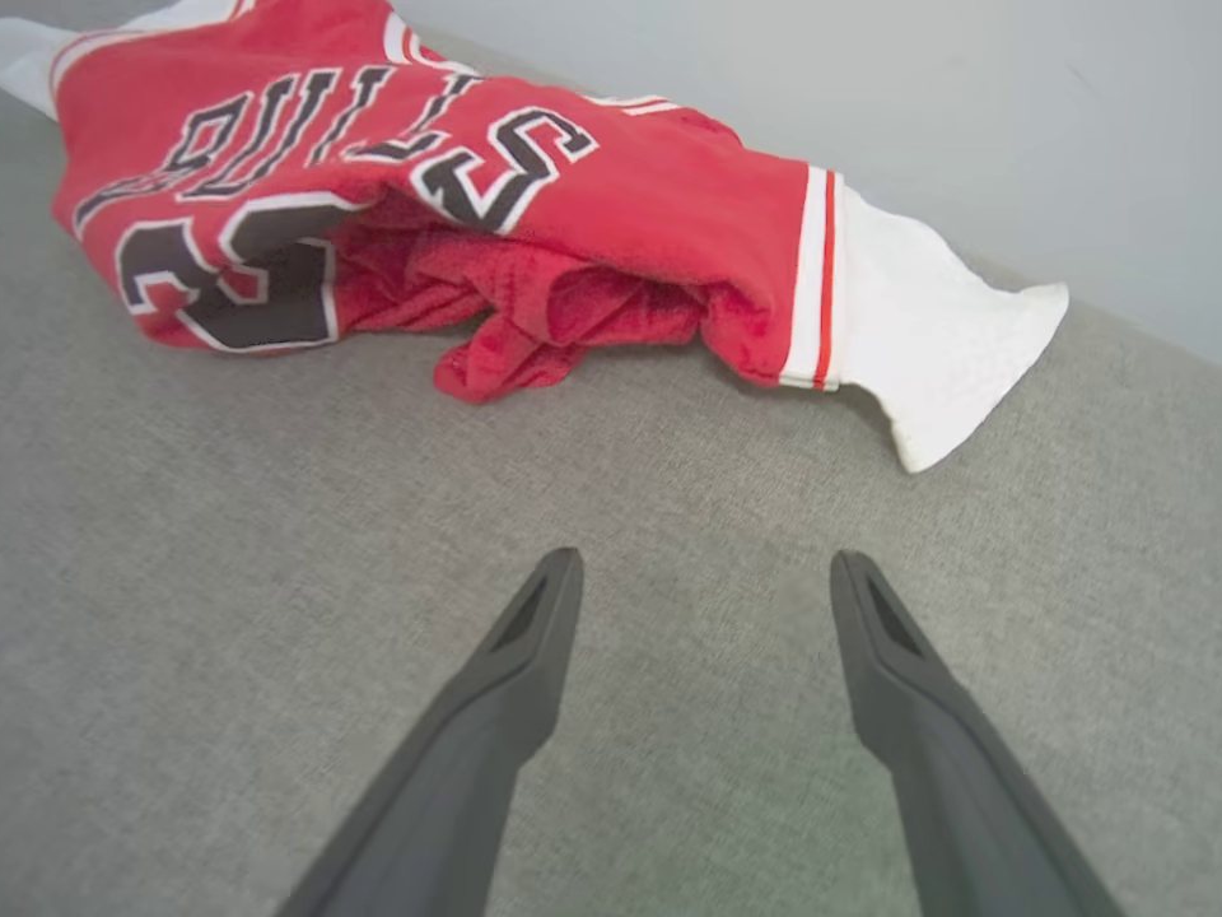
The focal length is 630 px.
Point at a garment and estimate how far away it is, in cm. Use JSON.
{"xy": [326, 189], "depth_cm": 15.4}
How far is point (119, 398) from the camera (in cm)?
19.8
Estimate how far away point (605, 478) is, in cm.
20.0
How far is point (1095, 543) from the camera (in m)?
0.21
